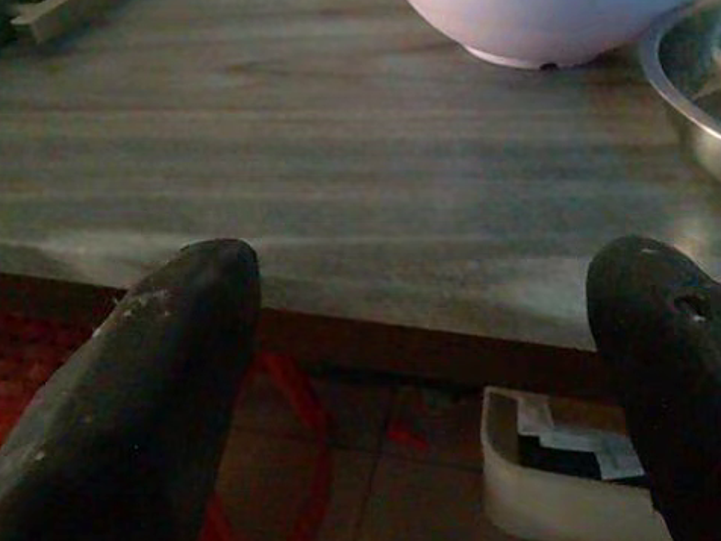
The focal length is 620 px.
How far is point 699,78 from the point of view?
22.0 cm

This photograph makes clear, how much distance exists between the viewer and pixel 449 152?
0.740ft

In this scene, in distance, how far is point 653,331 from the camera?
0.078m

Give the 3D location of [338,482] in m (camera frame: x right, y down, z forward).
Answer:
(-0.030, 0.290, 0.866)

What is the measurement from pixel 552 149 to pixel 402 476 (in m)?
0.719

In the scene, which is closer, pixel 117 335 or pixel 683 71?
pixel 117 335

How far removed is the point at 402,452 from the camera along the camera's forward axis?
34.55 inches

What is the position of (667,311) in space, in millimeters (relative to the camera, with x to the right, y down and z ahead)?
(38, 5, 75)

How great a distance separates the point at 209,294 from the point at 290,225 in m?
0.123

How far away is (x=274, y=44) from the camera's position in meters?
0.306

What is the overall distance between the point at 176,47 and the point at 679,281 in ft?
0.959

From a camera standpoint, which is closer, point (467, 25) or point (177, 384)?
point (177, 384)

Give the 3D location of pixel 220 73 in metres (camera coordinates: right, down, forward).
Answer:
(-0.065, -0.092, 0.287)

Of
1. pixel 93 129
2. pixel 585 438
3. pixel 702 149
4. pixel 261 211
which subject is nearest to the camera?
pixel 702 149

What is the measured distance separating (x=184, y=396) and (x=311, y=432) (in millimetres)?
845

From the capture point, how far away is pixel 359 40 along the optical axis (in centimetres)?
30.0

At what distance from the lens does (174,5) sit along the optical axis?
13.96 inches

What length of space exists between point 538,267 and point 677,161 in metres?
0.073

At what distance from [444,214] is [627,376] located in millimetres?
119

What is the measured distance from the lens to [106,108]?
10.71 inches

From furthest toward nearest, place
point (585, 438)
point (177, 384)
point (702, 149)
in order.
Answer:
point (585, 438) → point (702, 149) → point (177, 384)

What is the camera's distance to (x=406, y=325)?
7.33 inches

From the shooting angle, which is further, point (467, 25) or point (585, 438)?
point (585, 438)
